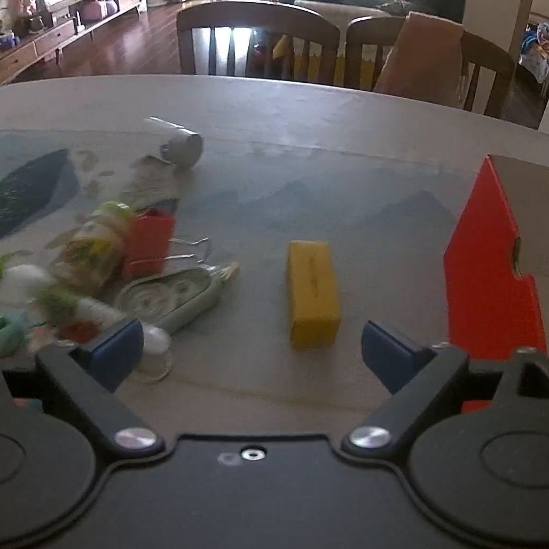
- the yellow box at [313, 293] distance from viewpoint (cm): 25.2
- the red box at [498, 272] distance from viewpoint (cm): 19.8
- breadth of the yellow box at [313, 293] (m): 0.033
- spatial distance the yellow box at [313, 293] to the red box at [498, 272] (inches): 4.6
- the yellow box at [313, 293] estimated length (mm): 76
